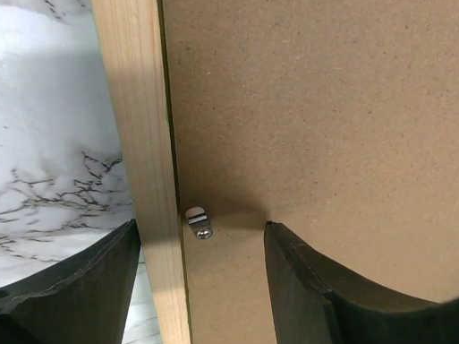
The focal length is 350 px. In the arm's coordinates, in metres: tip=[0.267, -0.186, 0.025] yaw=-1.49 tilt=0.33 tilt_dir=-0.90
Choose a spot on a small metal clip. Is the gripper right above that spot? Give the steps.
Small metal clip: pixel (198, 220)
Going straight down, the gripper lands at: (202, 222)
Error right in the image ≈ -0.002 m
Error up in the image ≈ 0.002 m
Image right, in the arm's axes = (cos(yaw), sin(yaw)) = (cos(-1.49), sin(-1.49)) = (0.081, -0.997)
Image up, in the arm's axes = (-sin(yaw), cos(yaw)) = (0.997, 0.081)
Move = error right × image right + error up × image up = -0.002 × (0.081, -0.997) + 0.002 × (0.997, 0.081) = (0.002, 0.002) m
Target = tip + move = (0.267, -0.186) + (0.002, 0.002) = (0.269, -0.184) m
Distance to move = √(0.002² + 0.002²) = 0.003 m
Lined up (within 0.02 m)? 0.003 < 0.02, so yes
